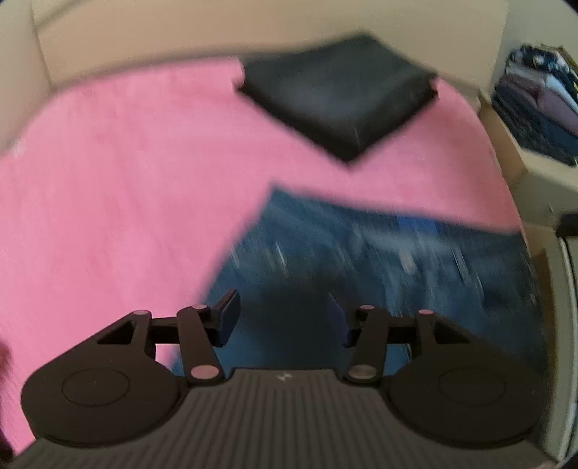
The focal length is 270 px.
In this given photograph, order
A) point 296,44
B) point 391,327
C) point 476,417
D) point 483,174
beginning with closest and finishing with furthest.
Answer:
1. point 476,417
2. point 391,327
3. point 483,174
4. point 296,44

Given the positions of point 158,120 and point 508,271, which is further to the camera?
point 158,120

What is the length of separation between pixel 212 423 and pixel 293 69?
17.53 inches

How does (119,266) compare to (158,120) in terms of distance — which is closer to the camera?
(119,266)

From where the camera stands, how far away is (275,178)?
0.328 meters

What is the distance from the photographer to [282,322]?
24.8cm

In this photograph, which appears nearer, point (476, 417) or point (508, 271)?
point (476, 417)

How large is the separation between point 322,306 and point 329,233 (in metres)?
0.082

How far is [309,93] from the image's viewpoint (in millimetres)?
363

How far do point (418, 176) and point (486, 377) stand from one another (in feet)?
1.189

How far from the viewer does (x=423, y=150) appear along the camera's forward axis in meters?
0.389

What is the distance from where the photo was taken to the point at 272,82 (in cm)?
36.5

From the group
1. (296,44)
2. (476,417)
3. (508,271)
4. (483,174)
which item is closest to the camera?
(476,417)

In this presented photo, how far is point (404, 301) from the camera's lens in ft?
0.871

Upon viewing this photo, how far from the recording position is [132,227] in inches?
11.80

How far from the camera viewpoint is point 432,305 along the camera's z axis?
26.1cm

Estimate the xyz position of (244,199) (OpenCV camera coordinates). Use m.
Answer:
(-0.053, -0.046, 0.313)

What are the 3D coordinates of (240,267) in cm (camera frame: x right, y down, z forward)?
(-5.1, 3.0, 27.4)

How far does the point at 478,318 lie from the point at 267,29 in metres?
0.690

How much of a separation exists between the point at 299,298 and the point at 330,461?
0.225 meters

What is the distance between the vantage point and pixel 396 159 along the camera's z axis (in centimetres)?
36.8

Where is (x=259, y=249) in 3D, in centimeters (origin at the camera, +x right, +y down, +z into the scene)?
(-3.2, 1.1, 28.4)

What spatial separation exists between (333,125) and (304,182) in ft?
0.351
